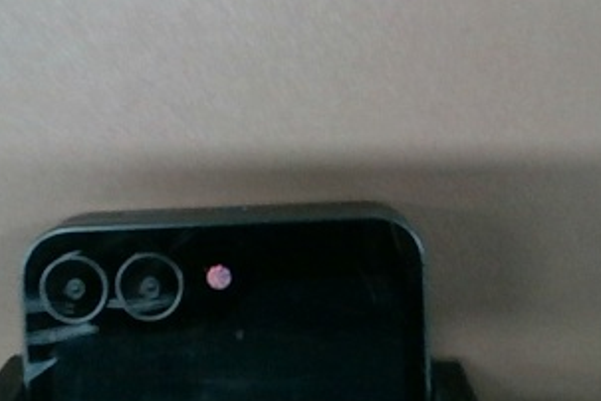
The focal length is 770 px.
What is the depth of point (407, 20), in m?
0.149
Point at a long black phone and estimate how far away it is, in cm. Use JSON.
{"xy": [231, 386], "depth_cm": 12.9}
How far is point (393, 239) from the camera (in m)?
0.131
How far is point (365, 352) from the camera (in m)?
0.130
